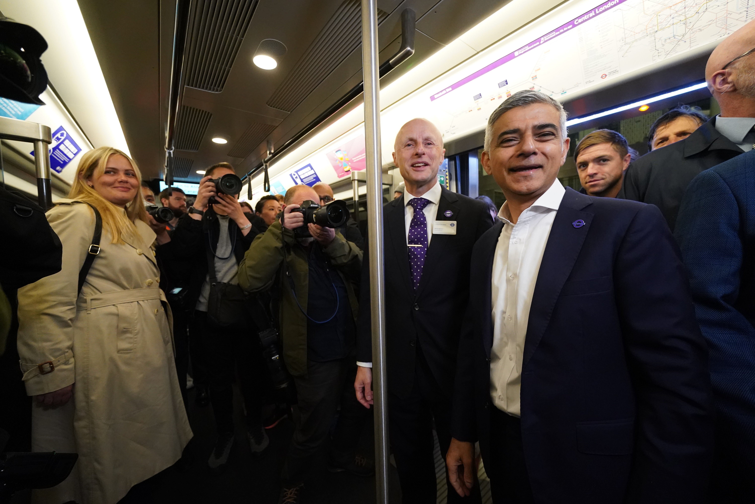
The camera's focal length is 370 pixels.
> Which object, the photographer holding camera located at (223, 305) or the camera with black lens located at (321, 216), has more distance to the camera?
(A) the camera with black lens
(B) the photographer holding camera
B
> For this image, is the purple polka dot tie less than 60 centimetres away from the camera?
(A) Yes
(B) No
B
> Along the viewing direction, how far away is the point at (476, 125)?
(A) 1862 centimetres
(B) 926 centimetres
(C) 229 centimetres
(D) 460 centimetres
C
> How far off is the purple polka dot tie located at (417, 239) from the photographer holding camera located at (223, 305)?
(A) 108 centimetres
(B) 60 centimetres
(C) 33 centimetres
A
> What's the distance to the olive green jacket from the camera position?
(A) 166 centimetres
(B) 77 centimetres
A
